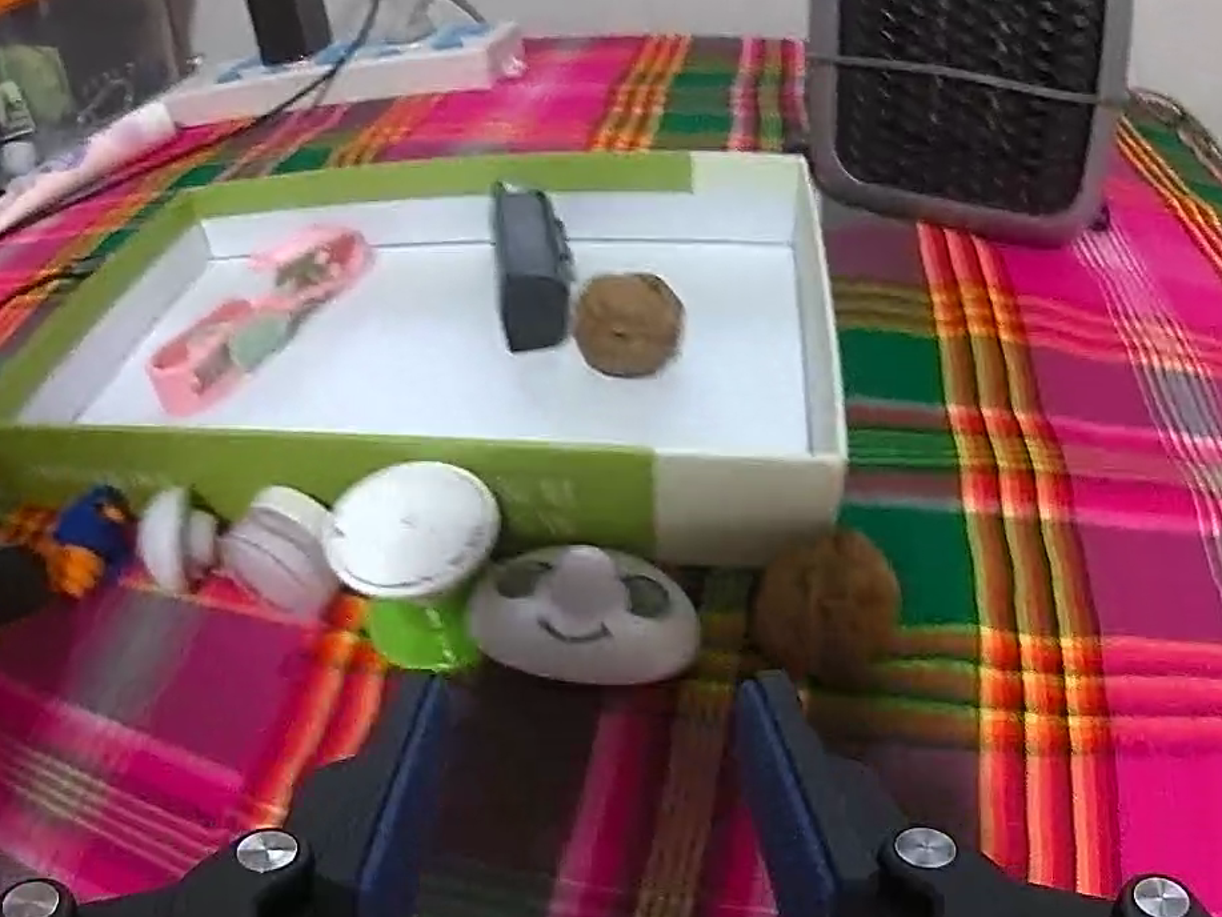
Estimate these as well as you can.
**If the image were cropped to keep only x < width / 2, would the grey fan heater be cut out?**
Yes

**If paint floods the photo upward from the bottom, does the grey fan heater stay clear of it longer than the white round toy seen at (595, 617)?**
Yes

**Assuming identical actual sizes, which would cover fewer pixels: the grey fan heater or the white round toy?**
The grey fan heater

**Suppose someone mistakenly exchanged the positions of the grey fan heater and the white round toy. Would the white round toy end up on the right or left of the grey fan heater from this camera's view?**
Right

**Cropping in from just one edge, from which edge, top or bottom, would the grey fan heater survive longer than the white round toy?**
Bottom

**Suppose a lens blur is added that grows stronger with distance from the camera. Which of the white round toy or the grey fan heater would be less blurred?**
The white round toy

